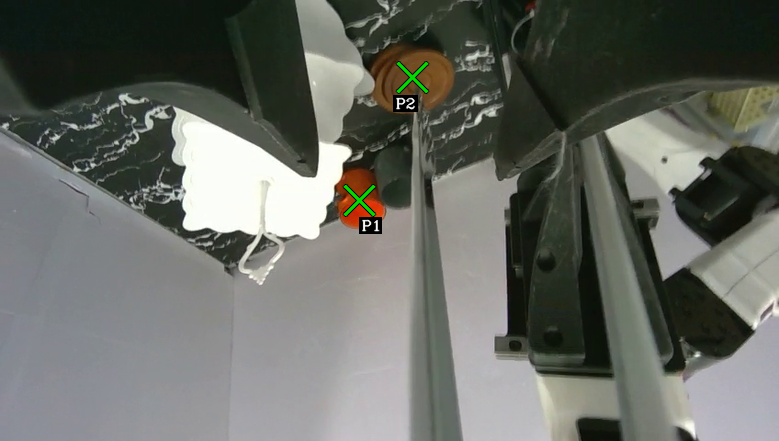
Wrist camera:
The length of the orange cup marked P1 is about 5 inches.
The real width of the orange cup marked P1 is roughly 3 inches.
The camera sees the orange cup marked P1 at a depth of 28 inches.
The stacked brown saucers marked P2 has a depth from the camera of 24 inches.
